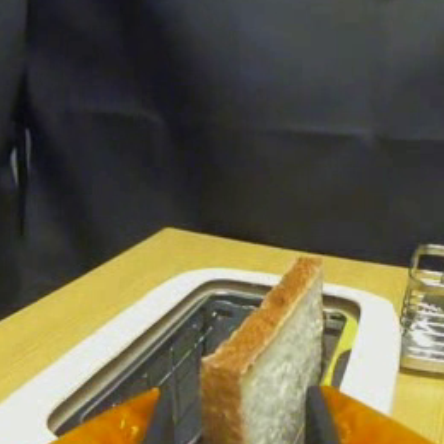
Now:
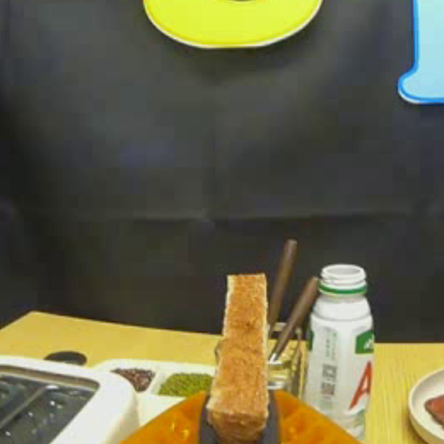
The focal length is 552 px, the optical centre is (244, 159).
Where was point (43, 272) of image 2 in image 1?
[183, 186]
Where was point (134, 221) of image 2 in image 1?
[293, 139]
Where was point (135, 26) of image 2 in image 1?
out of view
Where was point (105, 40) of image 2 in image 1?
out of view
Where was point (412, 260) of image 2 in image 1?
out of view
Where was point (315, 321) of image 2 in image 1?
out of view
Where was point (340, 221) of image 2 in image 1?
out of view
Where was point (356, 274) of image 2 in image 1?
out of view
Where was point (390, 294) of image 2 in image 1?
out of view
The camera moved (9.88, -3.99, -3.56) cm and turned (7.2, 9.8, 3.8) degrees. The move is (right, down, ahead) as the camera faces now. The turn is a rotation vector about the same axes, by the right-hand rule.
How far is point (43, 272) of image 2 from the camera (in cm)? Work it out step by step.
Same point in image 1: (183, 186)
Lens distortion: too large to triangulate
Depth by eye ~ 80.1 cm
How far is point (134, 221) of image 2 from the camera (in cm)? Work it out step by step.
Same point in image 1: (293, 139)
Lens distortion: too large to triangulate
Depth by eye ~ 78.7 cm
